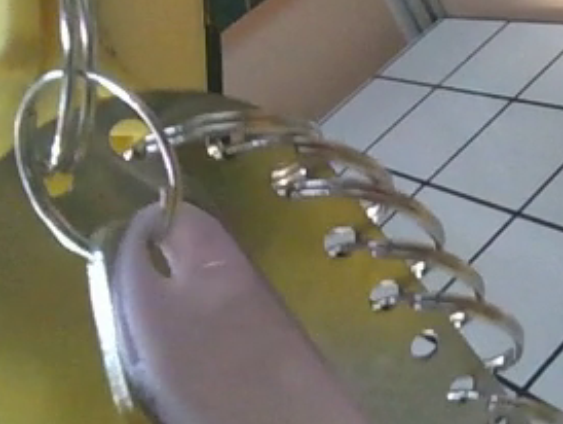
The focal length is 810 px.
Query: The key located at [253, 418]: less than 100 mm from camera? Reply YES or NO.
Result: YES
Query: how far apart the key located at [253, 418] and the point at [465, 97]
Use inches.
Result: Roughly 23.8 in
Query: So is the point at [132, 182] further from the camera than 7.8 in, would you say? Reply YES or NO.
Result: NO
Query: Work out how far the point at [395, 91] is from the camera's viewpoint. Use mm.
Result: Roughly 732 mm
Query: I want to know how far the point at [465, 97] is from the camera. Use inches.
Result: Roughly 25.7 in
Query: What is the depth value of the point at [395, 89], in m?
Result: Roughly 0.735 m
